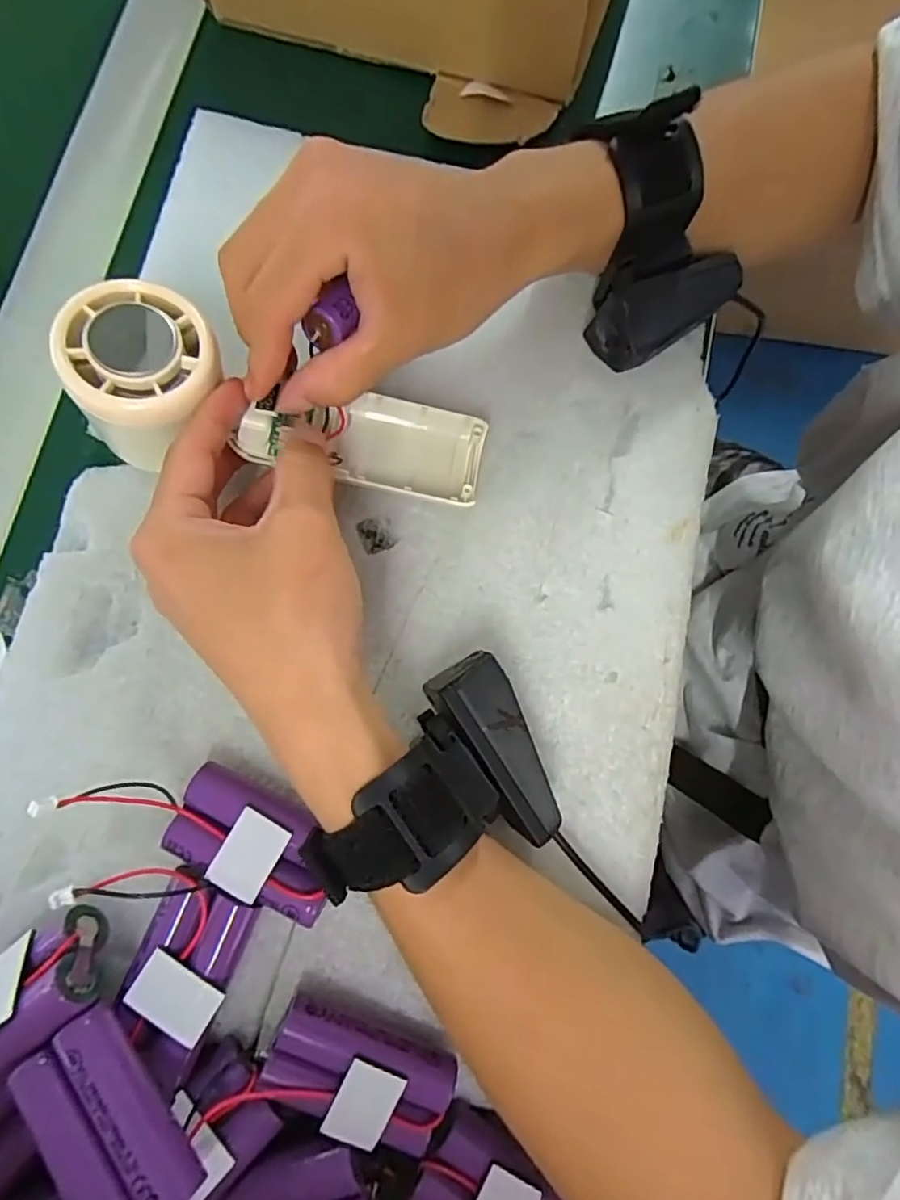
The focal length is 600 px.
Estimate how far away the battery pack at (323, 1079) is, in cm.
21.6
